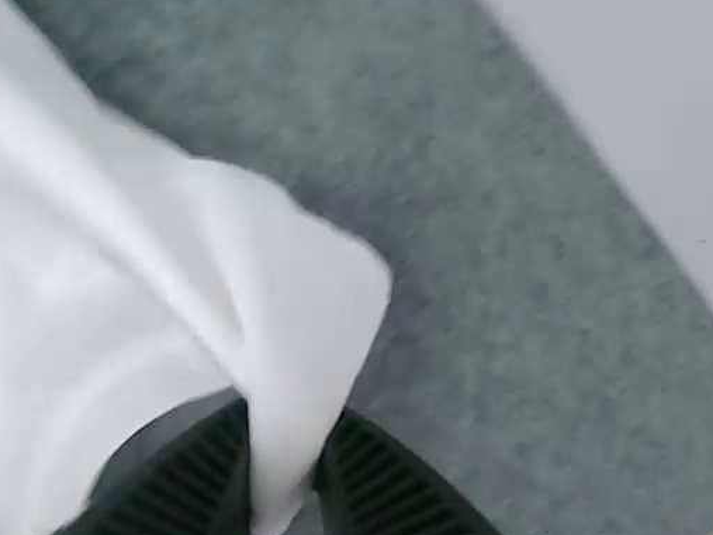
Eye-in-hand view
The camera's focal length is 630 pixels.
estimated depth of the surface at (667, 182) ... 38.6cm
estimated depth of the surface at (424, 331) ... 31.9cm
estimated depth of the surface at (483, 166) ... 34.1cm
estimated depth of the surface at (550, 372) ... 37.0cm
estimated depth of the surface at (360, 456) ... 10.7cm
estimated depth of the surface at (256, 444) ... 11.5cm
